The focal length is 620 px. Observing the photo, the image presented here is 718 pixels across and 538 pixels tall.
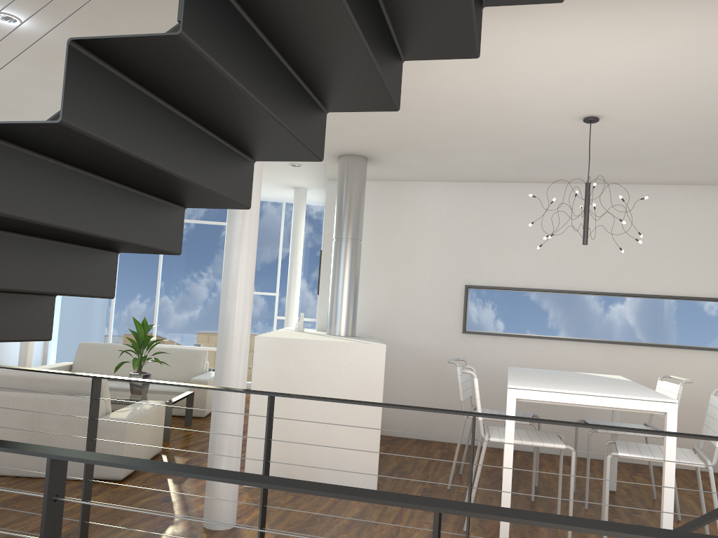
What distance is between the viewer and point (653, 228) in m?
4.92

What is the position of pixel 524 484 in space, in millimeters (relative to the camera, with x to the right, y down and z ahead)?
(1055, 1268, 3955)

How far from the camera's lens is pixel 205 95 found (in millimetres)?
1492

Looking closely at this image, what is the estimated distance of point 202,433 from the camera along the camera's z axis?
4.88m

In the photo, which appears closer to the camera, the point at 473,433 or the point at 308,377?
the point at 473,433

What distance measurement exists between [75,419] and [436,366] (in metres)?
2.88

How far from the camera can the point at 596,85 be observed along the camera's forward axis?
3.05 meters

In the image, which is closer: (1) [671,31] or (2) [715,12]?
(2) [715,12]

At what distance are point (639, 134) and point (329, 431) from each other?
2543mm

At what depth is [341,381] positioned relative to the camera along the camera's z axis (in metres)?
3.53

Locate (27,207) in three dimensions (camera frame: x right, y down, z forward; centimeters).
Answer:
(-78, -18, 146)

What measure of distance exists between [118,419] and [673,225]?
4243 mm

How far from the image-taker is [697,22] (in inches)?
93.7

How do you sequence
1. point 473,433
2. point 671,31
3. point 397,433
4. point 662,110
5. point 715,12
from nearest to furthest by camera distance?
point 473,433
point 715,12
point 671,31
point 662,110
point 397,433

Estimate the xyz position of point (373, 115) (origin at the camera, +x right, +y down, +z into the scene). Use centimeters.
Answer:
(9, -102, 373)

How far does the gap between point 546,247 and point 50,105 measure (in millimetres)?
3990

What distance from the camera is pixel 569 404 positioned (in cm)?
276

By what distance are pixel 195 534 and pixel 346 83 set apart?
201cm

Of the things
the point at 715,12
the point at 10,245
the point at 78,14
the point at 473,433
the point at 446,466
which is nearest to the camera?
the point at 10,245

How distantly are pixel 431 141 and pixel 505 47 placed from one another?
147 cm

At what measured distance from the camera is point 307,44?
1555 mm

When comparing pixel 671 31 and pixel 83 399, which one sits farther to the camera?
pixel 83 399

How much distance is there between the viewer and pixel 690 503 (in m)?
3.77
